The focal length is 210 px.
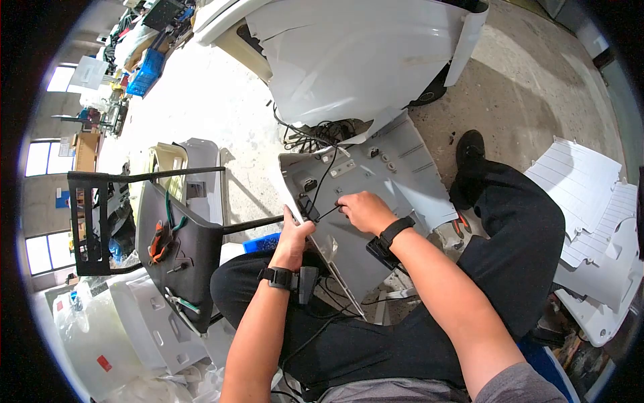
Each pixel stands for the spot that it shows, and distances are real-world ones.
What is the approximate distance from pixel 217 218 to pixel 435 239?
978mm

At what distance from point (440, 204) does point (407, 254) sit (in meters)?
0.414

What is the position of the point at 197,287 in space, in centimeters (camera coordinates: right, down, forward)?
(-35.9, 19.3, 41.9)

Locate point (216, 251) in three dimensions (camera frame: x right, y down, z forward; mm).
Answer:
(-279, 91, 418)

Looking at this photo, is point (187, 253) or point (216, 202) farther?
point (216, 202)

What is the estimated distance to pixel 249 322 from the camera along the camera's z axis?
0.279 metres

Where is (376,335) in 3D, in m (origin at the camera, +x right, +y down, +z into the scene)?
(0.072, 0.227, 0.330)

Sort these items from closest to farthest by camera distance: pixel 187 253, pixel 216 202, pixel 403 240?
pixel 403 240
pixel 187 253
pixel 216 202

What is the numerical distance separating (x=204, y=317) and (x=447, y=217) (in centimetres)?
82.5

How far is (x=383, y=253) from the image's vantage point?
366mm

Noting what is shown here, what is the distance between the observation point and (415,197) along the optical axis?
67.2 centimetres

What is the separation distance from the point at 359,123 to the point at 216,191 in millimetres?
750

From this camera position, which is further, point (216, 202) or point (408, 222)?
point (216, 202)

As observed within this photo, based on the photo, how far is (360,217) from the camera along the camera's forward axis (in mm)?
378

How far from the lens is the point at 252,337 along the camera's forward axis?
0.858 feet

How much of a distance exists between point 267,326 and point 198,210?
0.870 meters

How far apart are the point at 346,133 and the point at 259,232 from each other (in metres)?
0.559

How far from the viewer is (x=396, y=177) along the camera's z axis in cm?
68.0

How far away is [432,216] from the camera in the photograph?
0.661 meters

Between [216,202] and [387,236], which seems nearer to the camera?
[387,236]

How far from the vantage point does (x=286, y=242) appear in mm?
354

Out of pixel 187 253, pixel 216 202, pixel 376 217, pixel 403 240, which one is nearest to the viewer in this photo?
pixel 403 240

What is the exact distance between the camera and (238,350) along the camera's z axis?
244 mm
